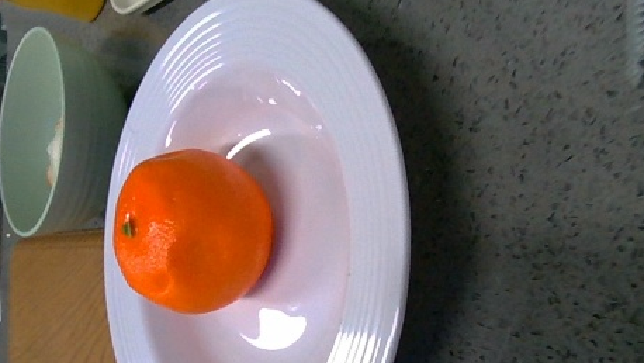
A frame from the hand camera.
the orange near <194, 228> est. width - 2.7 inches
